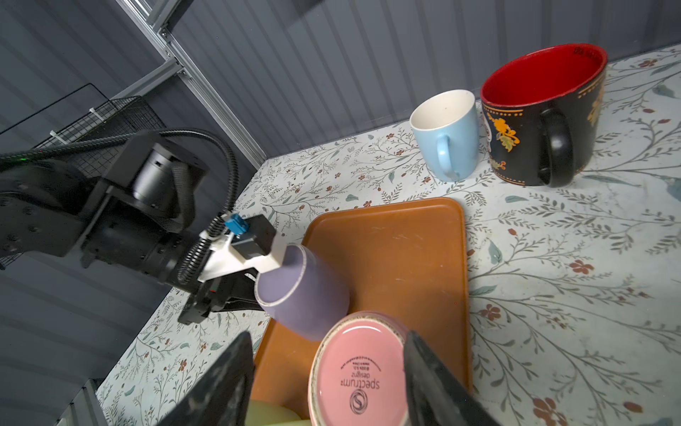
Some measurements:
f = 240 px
camera frame: the location of the blue mug at (448,138) relative to the orange tray at (393,247), as left/right, up/down, forward/back distances? Answer in inches. Count right and up and forward as positive. Answer in JSON.
Answer:
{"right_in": 2.3, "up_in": 5.4, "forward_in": -1.6}
To line up with the purple mug at (301,291), does the gripper go right or left? Answer in JSON.
Answer:
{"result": "left"}
Against the purple mug at (301,291), is the blue mug at (448,138) down or up in the picture? Answer in JSON.
Answer:
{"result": "up"}
